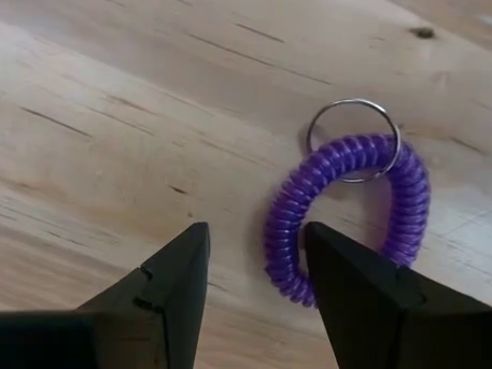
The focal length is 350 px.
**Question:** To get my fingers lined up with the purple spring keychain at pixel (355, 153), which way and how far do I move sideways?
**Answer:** 0.025m right or so.

